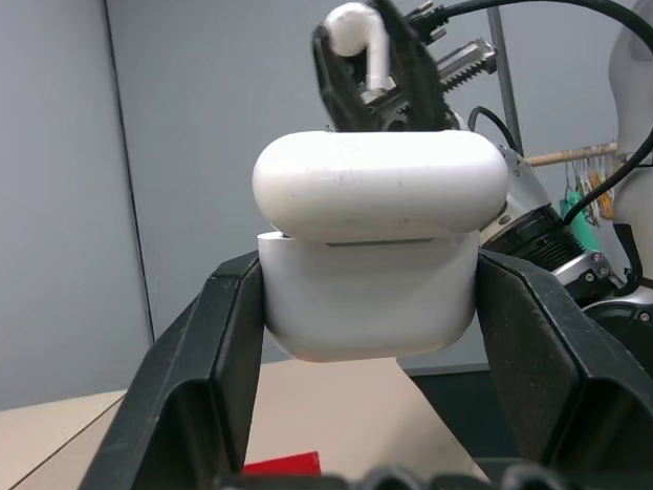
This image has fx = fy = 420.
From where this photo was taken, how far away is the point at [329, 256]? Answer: 8.7 cm.
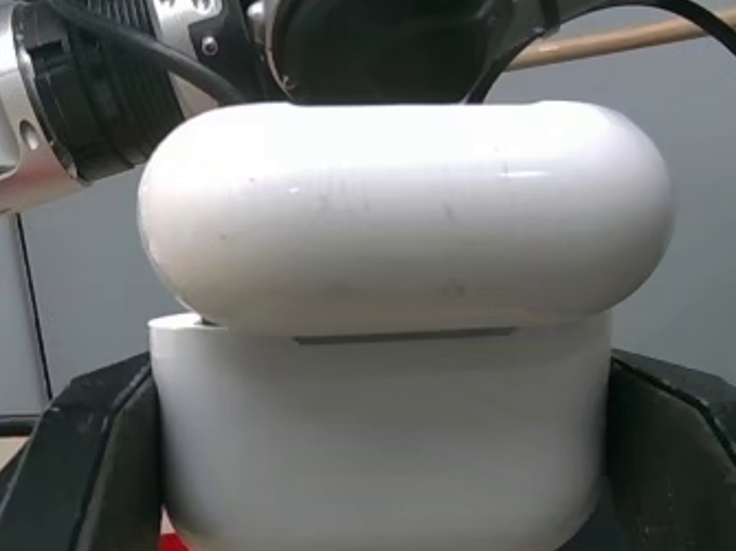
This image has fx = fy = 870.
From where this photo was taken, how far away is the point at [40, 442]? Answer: 7.4 cm.
